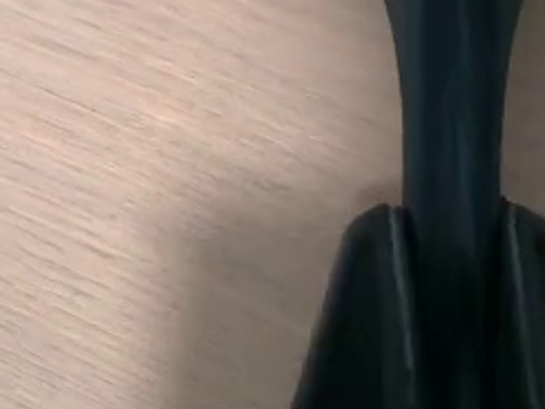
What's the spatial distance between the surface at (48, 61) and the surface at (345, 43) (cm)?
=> 6.4
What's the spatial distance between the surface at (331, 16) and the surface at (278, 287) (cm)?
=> 6.0
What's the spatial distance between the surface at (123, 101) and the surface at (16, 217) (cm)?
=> 3.2
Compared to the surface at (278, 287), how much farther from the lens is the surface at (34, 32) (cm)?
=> 2.8
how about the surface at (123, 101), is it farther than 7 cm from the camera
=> Yes.
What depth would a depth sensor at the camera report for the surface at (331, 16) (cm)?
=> 15.9
